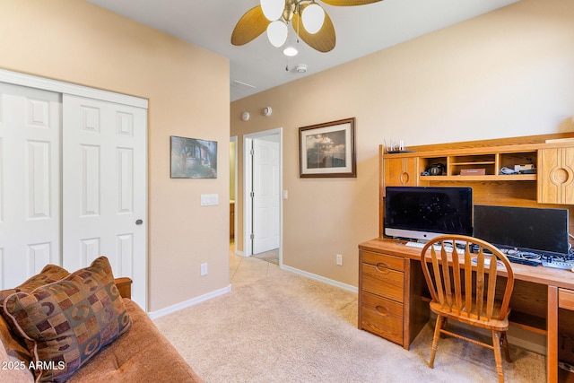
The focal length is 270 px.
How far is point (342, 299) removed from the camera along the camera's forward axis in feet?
9.38

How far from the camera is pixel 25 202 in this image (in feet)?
6.13

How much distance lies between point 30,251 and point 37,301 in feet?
3.88

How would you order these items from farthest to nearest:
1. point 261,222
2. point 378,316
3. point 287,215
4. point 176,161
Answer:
point 261,222, point 287,215, point 176,161, point 378,316

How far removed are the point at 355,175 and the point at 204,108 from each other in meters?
1.77

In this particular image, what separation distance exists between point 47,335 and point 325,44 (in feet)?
6.90

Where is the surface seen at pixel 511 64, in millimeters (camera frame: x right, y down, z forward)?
(1727, -979, 2064)

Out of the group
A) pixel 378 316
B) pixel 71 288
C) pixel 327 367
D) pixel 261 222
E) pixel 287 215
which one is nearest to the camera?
pixel 71 288

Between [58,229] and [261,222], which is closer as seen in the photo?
[58,229]

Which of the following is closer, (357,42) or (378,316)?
(378,316)

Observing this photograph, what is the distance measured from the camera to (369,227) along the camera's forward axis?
2.89 meters

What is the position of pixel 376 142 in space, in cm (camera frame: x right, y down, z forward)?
(94, -52, 284)

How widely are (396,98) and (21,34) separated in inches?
119

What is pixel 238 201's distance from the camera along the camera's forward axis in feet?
14.6

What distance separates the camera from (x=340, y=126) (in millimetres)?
3113

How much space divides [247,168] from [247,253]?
140 centimetres

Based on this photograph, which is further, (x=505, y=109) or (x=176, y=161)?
(x=176, y=161)

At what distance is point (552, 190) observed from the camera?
1.73m

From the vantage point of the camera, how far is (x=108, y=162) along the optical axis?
7.20ft

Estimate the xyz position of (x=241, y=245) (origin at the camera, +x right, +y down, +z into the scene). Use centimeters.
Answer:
(-76, 90, 450)

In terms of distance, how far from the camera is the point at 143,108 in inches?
93.9

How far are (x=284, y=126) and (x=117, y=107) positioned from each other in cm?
204

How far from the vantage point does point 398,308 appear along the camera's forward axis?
2.02m
